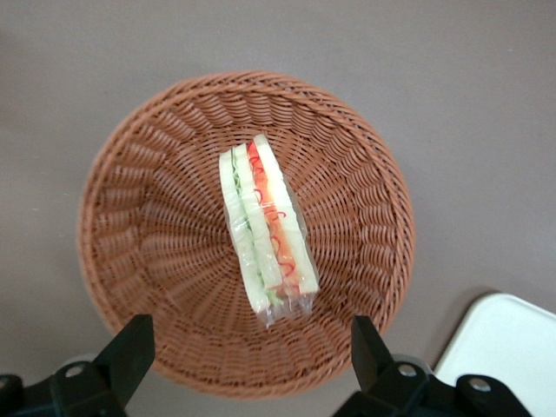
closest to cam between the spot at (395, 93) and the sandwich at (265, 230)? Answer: The sandwich at (265, 230)
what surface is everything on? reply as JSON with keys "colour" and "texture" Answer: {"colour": "grey", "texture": "smooth and plain"}
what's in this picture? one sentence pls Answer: A plastic-wrapped sandwich lies in a round brown woven basket, with two black gripper fingers at the bottom of the view.
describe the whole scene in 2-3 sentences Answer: A round brown wicker basket sits on a plain grey surface, holding a white-bread sandwich in clear wrap with red and green filling. Two black gripper fingers reach in from the bottom edge. A white object with a rounded corner is partly visible at the lower right.
